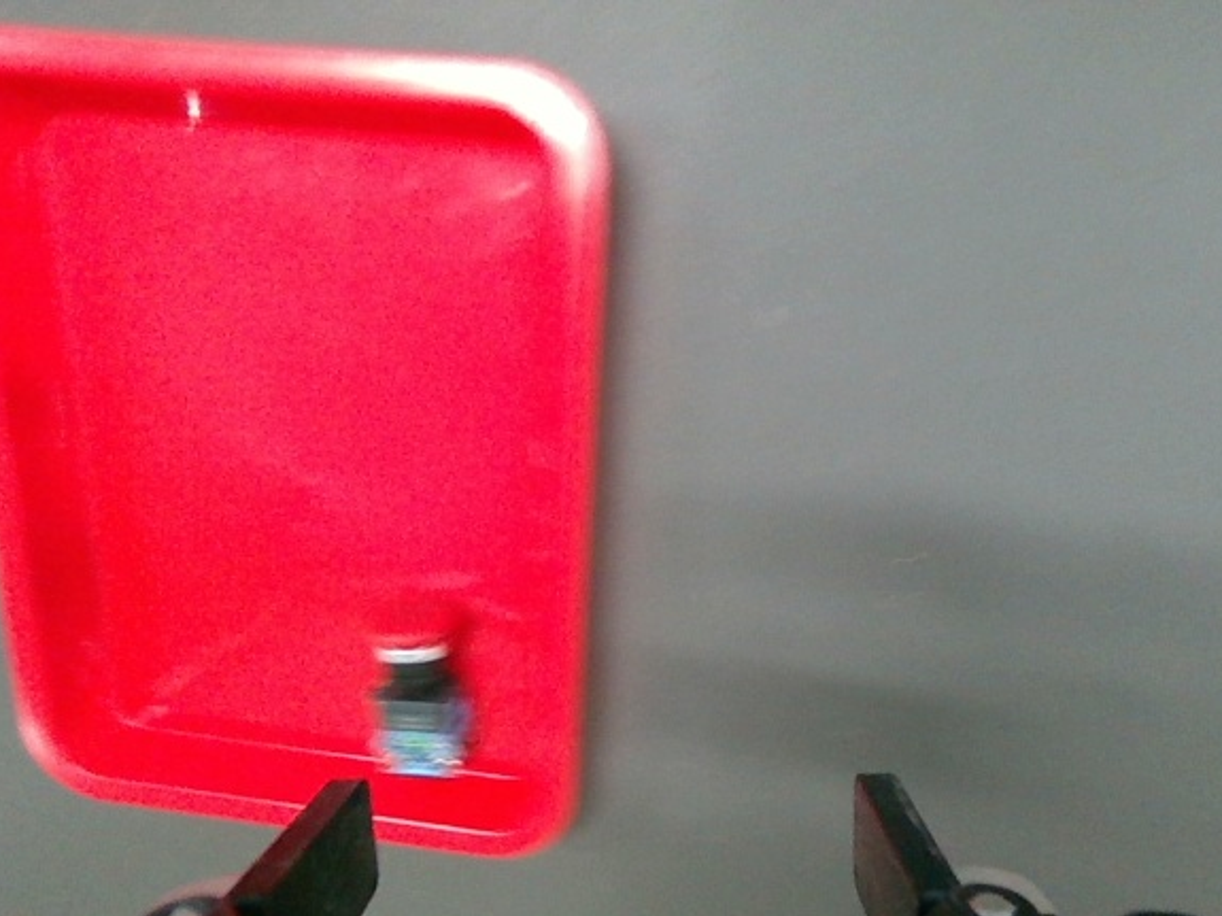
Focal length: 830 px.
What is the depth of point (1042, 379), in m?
0.323
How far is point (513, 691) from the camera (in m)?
0.382
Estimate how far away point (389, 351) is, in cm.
34.5
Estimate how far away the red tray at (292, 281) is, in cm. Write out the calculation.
True span ≈ 33.2 cm
Opposite edges: (259, 818), (298, 50)
Apparent span = √((298 - 259)² + (818 - 50)²) = 769 px
Depth = focal length · true span / apparent span = 830 · 33.2 / 769 = 35.8 cm
